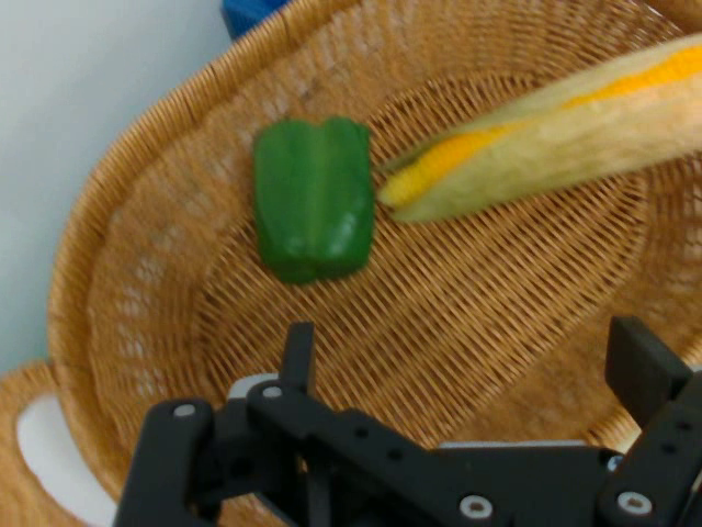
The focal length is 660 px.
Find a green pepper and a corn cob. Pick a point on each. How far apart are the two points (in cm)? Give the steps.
Green pepper: pixel (313, 200), depth ≈ 31.4 cm
Corn cob: pixel (548, 144), depth ≈ 31.4 cm
Offset in the image plane ≈ 11.4 cm
Depth offset = 31.4 − 31.4 = 0.0 cm
Straight-line distance = √(offset in the image plane² + depth offset²) = √(11.4² + 0.0²) = 11.4 cm
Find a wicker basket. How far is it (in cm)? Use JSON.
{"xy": [133, 265], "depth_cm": 34.5}
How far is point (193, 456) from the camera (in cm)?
11.5
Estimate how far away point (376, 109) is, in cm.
39.8
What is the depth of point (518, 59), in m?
0.401
